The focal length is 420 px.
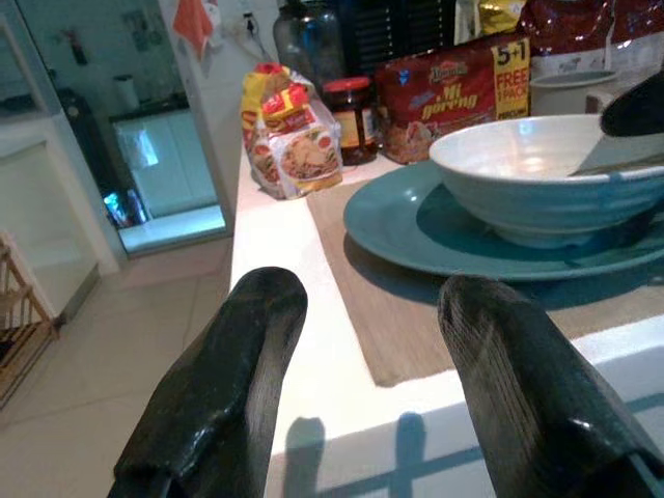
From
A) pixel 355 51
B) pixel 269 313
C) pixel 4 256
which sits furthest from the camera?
pixel 4 256

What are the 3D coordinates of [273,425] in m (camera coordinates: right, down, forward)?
(-0.012, 0.035, 0.084)

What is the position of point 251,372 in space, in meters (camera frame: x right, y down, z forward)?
(-0.013, 0.019, 0.065)

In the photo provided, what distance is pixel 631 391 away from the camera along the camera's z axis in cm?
20.2

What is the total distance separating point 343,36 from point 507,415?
2.006ft

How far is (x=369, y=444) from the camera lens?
18.5 cm

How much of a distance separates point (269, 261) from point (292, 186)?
0.494 feet

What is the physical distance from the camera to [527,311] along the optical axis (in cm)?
7.6

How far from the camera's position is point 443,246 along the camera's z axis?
305 mm

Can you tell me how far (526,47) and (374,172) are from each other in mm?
229

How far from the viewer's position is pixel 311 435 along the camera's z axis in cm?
18.6

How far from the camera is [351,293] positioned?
0.282 metres

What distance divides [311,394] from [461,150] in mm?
219

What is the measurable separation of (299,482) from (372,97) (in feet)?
1.518

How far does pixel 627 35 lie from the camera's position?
0.493 meters

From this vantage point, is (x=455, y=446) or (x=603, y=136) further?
(x=603, y=136)

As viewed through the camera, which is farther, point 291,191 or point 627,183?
point 291,191

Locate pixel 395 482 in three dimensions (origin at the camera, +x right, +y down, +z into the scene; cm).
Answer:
(3.0, 11.4, 20.3)

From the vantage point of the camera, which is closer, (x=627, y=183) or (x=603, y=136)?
(x=627, y=183)

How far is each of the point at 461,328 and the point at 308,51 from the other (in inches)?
21.63

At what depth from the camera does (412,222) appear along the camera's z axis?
341 mm

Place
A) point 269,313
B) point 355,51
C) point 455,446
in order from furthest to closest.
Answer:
point 355,51, point 455,446, point 269,313

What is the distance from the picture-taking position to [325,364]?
0.225 m
